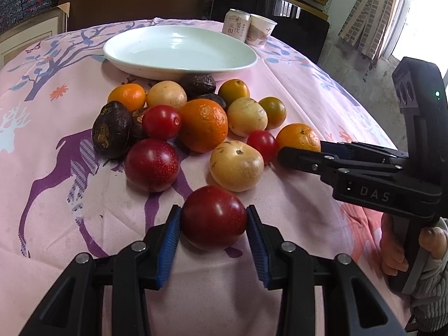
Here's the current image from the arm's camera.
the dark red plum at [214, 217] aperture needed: 3.9 centimeters
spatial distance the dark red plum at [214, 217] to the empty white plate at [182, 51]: 32.1 centimeters
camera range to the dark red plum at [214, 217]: 10.2 centimeters
